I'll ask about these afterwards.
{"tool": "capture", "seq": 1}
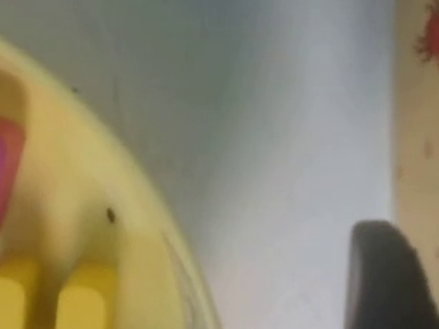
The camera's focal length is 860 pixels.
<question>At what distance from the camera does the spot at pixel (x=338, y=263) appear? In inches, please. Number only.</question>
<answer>6.1</answer>
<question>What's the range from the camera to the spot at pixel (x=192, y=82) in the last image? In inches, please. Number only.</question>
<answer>5.9</answer>
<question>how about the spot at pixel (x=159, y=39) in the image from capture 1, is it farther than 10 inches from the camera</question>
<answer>no</answer>
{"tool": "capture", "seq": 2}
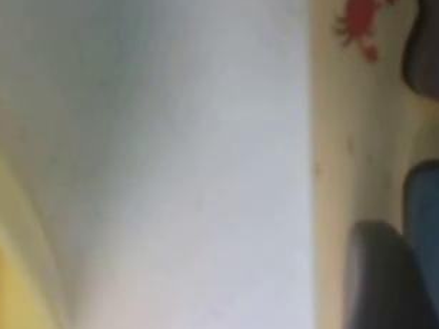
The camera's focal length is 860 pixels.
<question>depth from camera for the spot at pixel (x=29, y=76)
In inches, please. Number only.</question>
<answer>5.0</answer>
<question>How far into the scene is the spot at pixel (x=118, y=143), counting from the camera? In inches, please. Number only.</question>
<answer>5.1</answer>
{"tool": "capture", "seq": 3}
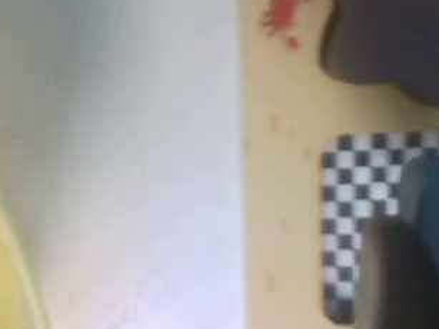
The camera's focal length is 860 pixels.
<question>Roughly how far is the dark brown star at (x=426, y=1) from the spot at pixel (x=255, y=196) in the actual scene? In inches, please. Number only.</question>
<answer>1.7</answer>
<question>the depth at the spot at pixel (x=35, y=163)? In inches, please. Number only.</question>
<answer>5.9</answer>
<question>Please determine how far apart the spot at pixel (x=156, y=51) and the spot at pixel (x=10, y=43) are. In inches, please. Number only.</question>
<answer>1.0</answer>
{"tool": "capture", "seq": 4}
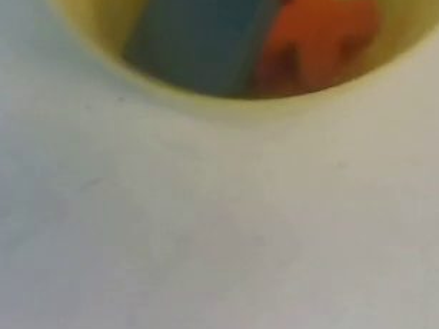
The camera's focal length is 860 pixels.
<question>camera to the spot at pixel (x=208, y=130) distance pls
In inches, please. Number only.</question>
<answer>9.8</answer>
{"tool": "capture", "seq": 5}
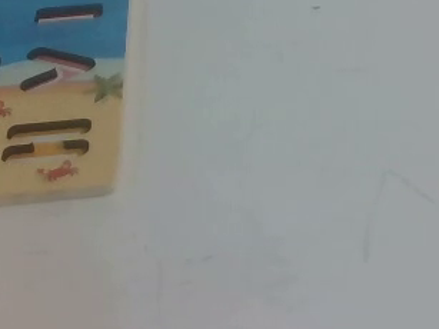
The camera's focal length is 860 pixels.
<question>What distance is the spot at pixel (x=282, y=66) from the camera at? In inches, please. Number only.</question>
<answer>15.0</answer>
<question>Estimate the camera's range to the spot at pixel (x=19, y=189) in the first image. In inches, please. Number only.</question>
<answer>6.0</answer>
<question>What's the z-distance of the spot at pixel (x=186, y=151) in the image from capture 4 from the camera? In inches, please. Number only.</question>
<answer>9.8</answer>
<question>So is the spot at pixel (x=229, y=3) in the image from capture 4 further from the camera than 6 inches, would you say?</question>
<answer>yes</answer>
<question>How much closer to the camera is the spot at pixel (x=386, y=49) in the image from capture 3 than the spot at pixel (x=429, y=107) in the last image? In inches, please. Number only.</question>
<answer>8.3</answer>
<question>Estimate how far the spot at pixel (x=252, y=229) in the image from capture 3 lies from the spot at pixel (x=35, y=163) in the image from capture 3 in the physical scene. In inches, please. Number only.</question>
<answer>1.6</answer>
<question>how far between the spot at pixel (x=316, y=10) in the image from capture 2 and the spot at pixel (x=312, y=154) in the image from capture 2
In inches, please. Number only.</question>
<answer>0.8</answer>
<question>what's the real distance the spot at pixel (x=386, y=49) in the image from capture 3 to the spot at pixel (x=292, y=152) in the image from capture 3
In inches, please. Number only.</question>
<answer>1.0</answer>
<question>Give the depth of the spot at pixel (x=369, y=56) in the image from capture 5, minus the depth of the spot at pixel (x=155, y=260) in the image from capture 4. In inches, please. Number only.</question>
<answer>5.6</answer>
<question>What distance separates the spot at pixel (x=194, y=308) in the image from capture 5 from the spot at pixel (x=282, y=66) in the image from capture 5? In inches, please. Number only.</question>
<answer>5.3</answer>
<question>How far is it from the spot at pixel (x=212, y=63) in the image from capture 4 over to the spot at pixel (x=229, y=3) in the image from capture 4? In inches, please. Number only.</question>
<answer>0.7</answer>
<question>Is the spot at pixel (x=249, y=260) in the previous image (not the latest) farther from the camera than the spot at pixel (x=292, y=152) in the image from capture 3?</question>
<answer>yes</answer>
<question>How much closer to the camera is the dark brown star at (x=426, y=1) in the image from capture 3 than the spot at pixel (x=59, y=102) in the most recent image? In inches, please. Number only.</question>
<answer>9.2</answer>
